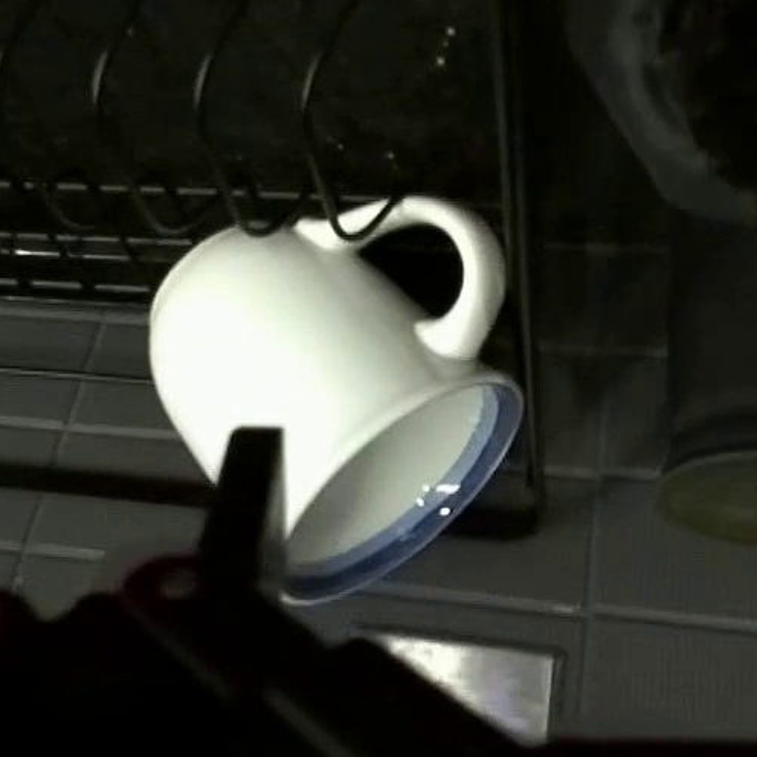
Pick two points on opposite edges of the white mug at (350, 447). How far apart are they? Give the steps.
Physical size: about 11.6 cm
Edge pixels: (311, 221), (373, 580)
Apparent size = sqrt((373 - 311)^2 + (580 - 221)^2) = 364 px
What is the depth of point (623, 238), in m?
0.403
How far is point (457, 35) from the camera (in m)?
0.303
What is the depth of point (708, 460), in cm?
27.5
